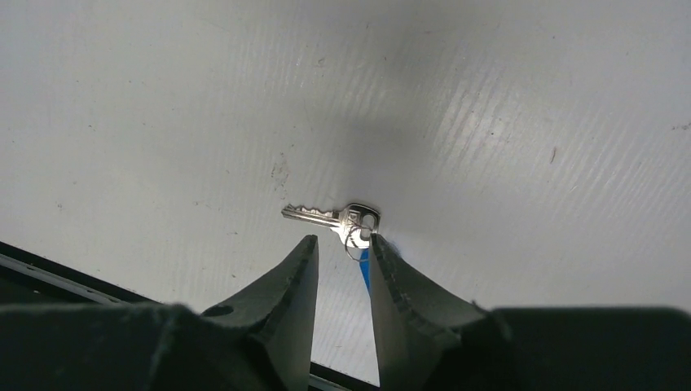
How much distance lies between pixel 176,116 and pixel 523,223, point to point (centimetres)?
18.9
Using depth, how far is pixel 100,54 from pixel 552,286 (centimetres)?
26.7
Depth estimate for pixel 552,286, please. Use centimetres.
18.4
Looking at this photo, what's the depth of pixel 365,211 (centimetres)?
18.6
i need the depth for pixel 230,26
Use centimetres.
16.7
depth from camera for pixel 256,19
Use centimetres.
16.5
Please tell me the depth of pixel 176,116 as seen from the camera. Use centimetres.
18.7
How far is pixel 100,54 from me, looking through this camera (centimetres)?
18.2
